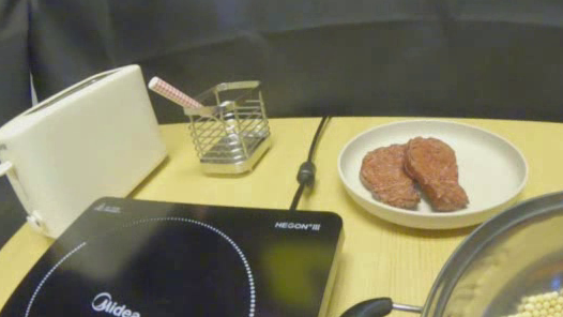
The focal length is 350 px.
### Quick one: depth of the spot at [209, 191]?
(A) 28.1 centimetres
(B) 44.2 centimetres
B

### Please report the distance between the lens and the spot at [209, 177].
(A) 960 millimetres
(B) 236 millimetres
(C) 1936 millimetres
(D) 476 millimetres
D

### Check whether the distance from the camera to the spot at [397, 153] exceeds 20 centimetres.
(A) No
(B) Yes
B

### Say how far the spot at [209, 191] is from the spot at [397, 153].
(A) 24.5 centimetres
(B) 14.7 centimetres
A

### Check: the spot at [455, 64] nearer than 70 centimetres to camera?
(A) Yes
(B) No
A

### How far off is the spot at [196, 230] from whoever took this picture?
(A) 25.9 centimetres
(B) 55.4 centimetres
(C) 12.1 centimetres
A

